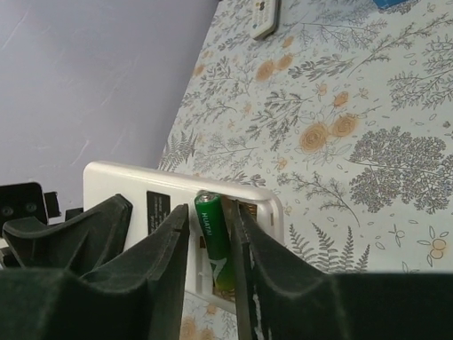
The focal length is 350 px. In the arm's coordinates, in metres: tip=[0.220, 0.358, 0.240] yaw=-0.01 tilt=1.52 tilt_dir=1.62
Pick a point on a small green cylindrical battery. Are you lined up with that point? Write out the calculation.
Small green cylindrical battery: at (208, 202)
Where the gripper would land if it went straight down: (210, 213)
Gap right in the image ~ 0.010 m
Gap up in the image ~ -0.003 m
Image right, in the arm's axes = (cos(yaw), sin(yaw)) = (cos(-0.01), sin(-0.01)) = (1.000, -0.010)
Image up, in the arm's axes = (-sin(yaw), cos(yaw)) = (0.010, 1.000)
Move = gap right * image right + gap up * image up = 0.010 * (1.000, -0.010) + (-0.003) * (0.010, 1.000) = (0.010, -0.003) m
Goal = tip + move = (0.220, 0.358) + (0.010, -0.003) = (0.230, 0.355) m
Distance to move = sqrt(0.010**2 + (-0.003)**2) = 0.010 m
Lined up (within 0.02 m)? 0.010 < 0.02, so yes
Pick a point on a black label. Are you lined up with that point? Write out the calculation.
Black label: at (156, 201)
Where the gripper would land if it went straight down: (210, 213)
Gap right in the image ~ -0.026 m
Gap up in the image ~ 0.013 m
Image right, in the arm's axes = (cos(yaw), sin(yaw)) = (cos(-0.01), sin(-0.01)) = (1.000, -0.010)
Image up, in the arm's axes = (-sin(yaw), cos(yaw)) = (0.010, 1.000)
Move = gap right * image right + gap up * image up = -0.026 * (1.000, -0.010) + 0.013 * (0.010, 1.000) = (-0.026, 0.013) m
Goal = tip + move = (0.220, 0.358) + (-0.026, 0.013) = (0.194, 0.371) m
Distance to move = sqrt((-0.026)**2 + 0.013**2) = 0.029 m
Lined up (within 0.02 m)? 0.029 >= 0.02, so no
